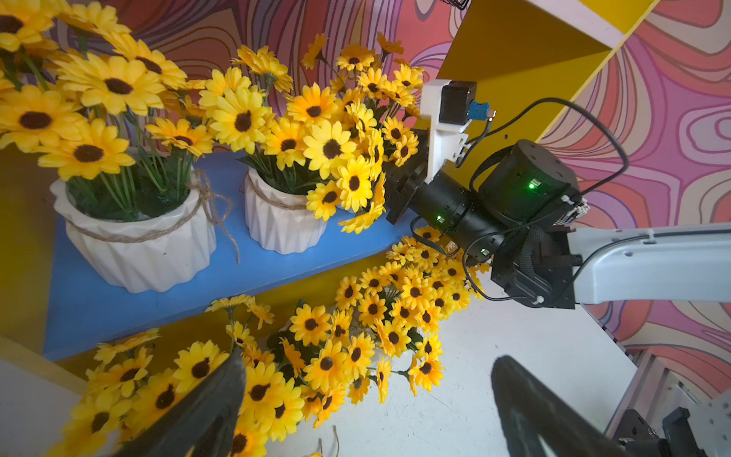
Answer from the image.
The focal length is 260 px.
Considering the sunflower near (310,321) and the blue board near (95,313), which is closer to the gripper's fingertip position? sunflower
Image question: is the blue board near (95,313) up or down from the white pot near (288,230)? down
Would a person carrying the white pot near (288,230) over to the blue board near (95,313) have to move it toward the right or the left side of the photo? left
